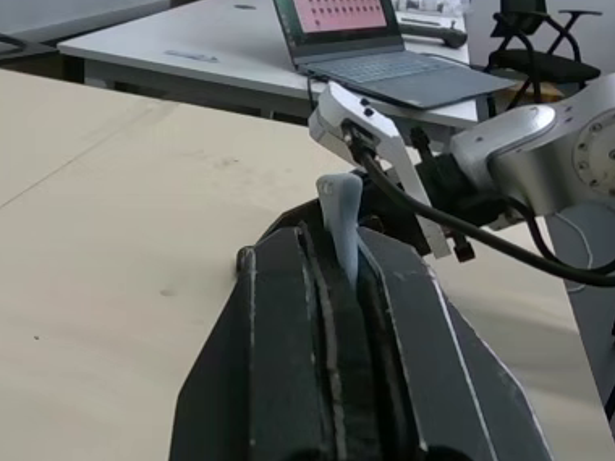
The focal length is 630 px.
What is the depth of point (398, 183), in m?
0.351
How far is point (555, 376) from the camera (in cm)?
34.5
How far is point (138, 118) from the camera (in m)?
0.669
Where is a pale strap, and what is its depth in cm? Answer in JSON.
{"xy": [339, 220], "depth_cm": 7.9}
